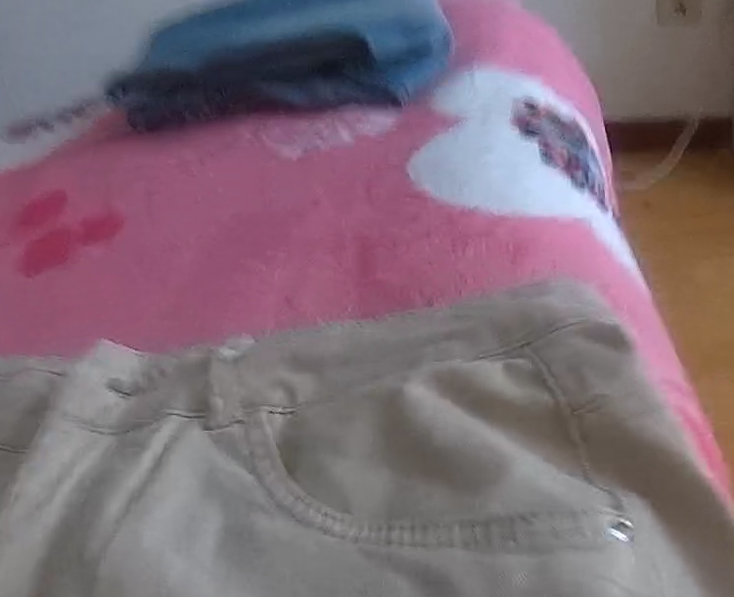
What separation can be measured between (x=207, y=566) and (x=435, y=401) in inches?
3.12

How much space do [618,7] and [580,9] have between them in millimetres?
77

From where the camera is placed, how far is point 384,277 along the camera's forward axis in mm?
294

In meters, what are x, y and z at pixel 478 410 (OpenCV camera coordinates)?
(0.032, 0.032, 0.207)

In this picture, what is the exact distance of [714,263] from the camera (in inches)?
42.38

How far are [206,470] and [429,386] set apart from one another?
0.231ft

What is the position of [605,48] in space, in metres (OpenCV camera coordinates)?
(0.470, -0.521, 1.371)

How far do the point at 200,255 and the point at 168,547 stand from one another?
0.17 meters

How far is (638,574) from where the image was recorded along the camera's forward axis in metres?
0.16

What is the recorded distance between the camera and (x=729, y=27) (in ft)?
3.95

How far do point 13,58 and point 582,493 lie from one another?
1444 mm

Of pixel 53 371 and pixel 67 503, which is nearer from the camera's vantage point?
pixel 67 503

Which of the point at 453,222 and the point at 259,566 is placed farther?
the point at 453,222

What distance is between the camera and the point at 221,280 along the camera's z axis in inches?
12.39

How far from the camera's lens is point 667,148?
53.89 inches

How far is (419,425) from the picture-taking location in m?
0.20

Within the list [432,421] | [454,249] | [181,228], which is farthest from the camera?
[181,228]

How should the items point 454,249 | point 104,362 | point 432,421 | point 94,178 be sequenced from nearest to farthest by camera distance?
point 432,421, point 104,362, point 454,249, point 94,178

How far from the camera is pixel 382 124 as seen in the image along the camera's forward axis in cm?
41.0

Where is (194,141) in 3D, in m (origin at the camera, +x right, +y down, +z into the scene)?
(-0.105, -0.100, 0.439)

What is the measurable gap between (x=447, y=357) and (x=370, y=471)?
4.9cm

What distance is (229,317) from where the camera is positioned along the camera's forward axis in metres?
0.29

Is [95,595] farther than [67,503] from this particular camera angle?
No
